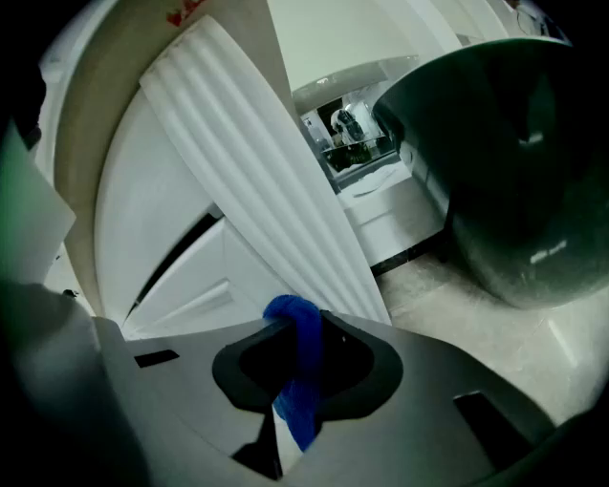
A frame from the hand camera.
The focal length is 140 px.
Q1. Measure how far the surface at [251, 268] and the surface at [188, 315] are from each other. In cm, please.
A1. 11.7 centimeters

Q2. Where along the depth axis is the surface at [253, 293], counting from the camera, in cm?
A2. 9.3 centimeters

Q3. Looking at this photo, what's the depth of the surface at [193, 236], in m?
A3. 0.073 meters

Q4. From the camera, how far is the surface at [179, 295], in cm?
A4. 9.5 centimeters

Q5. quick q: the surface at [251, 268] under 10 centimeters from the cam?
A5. yes

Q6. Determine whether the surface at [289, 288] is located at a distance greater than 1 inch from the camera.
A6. yes

